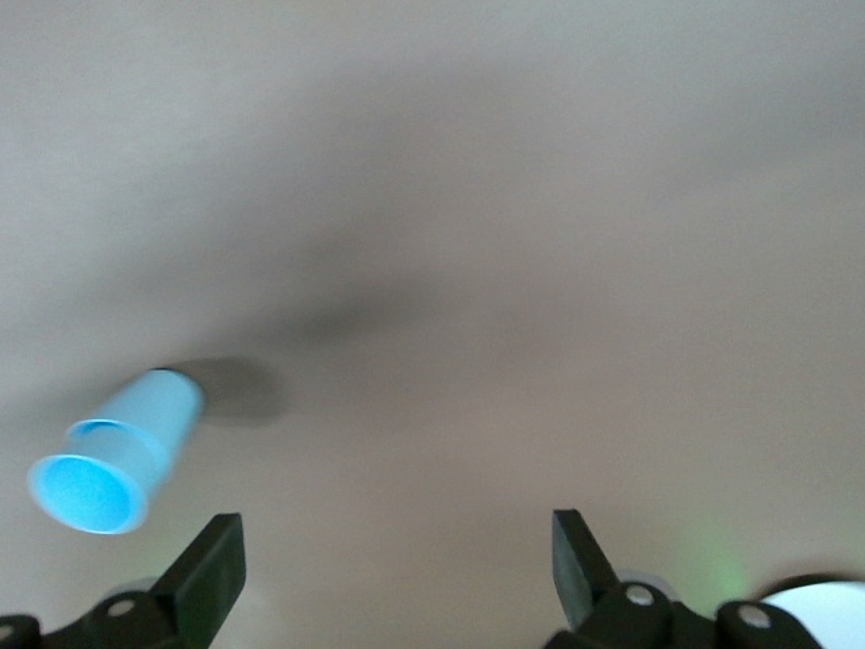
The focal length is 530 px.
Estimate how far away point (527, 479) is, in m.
0.50
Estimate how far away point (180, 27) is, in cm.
32.4
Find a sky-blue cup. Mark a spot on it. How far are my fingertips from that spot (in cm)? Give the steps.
Where the fingertips would meet: at (401, 517), depth ~ 16.4 cm
Sky-blue cup: at (97, 487), depth ~ 41.2 cm
Ahead = object depth - fingertip depth = 41.2 - 16.4 = 24.8 cm
Right of the fingertips ~ -25.8 cm
Down from the fingertips ~ 6.8 cm
Total distance = sqrt(ahead**2 + right**2 + down**2) = sqrt(24.8**2 + (-25.8)**2 + 6.8**2) = 36.4 cm
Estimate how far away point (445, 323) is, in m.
0.42
